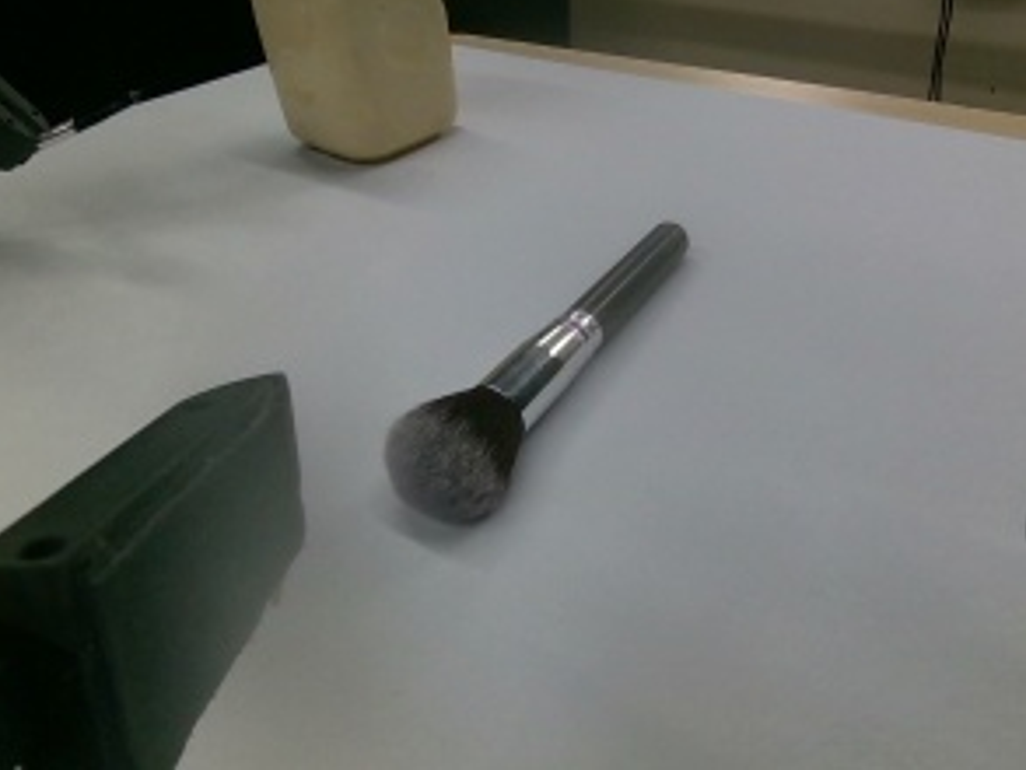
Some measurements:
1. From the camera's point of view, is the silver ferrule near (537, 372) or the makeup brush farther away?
silver ferrule
